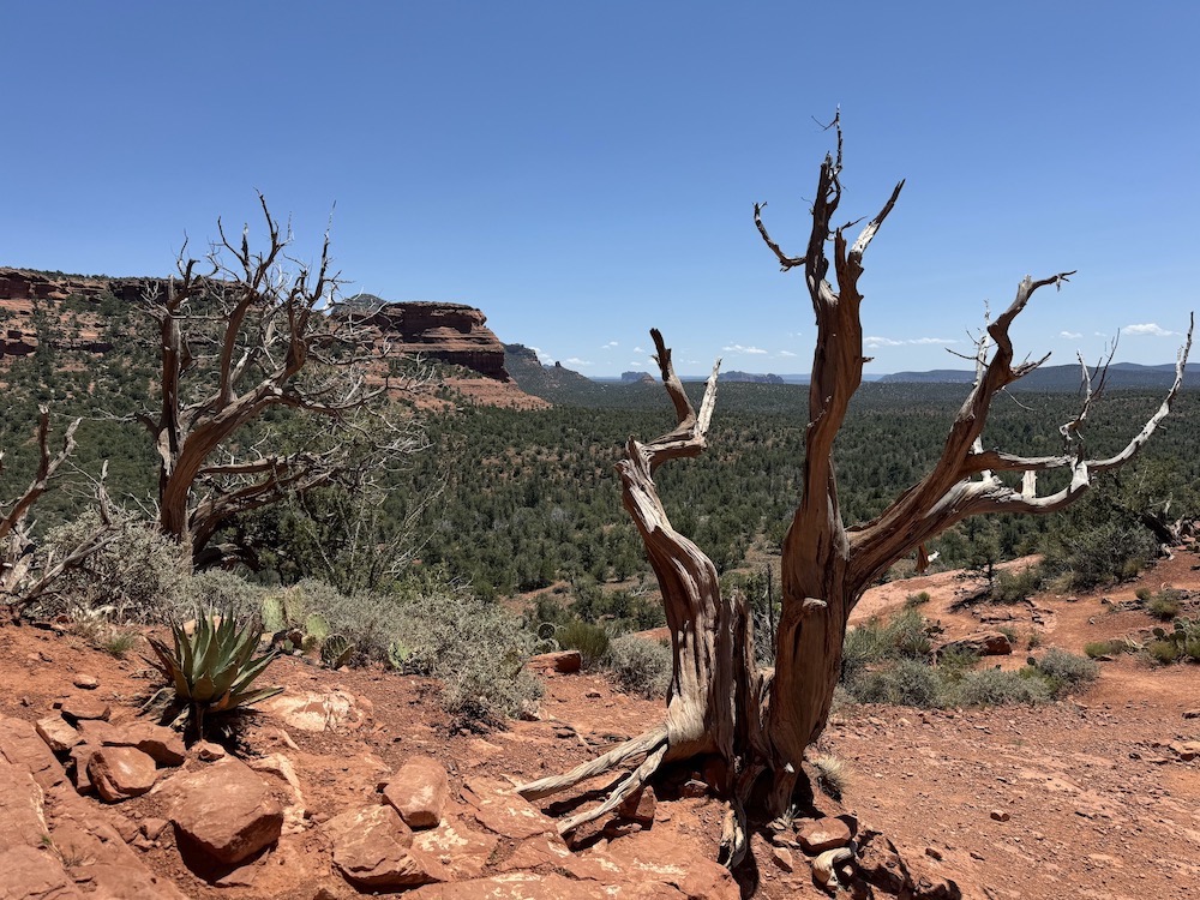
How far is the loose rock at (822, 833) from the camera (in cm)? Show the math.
Opposite edges: (796, 838), (853, 831)
Physical size ~ 35.8 cm
Size in pixels = sqrt((853 - 796)**2 + (838 - 831)**2) = 57 px
Focal length ~ 700 px
Distance from the camera = focal length * physical size / size in pixels = 700 * 35.8 / 57 = 439.6 cm
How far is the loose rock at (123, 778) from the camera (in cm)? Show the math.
Opposite edges: (88, 774), (158, 774)
Physical size ~ 29.5 cm
Size in pixels = 158 - 88 = 70 px
Distance from the camera = focal length * physical size / size in pixels = 700 * 29.5 / 70 = 295.0 cm
